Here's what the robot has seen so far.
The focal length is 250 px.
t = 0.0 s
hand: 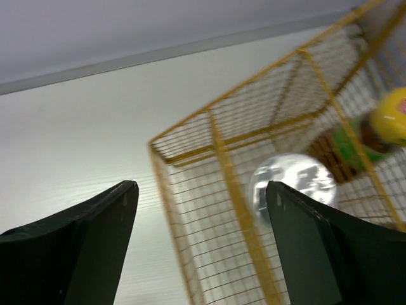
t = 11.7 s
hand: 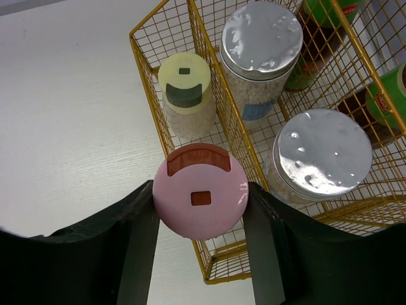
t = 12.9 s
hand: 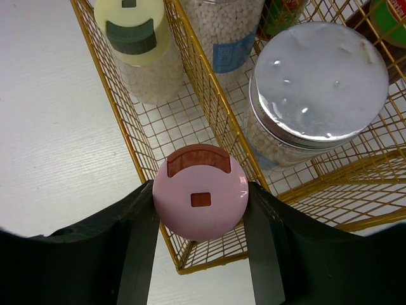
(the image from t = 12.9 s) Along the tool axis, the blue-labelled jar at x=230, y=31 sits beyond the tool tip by 8.2 cm.
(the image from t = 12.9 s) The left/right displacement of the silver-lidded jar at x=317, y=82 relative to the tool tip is 4.9 cm to the right.
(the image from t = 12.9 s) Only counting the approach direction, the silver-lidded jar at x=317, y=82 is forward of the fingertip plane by 1.0 cm.
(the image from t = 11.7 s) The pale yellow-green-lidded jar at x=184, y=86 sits 10.2 cm from the gripper's fingertips.
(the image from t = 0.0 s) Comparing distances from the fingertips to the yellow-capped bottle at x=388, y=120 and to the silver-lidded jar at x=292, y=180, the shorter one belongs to the silver-lidded jar.
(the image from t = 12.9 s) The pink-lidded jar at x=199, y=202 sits 2.2 cm from the gripper's fingertips.
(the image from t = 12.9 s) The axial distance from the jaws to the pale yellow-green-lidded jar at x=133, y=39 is 7.7 cm.
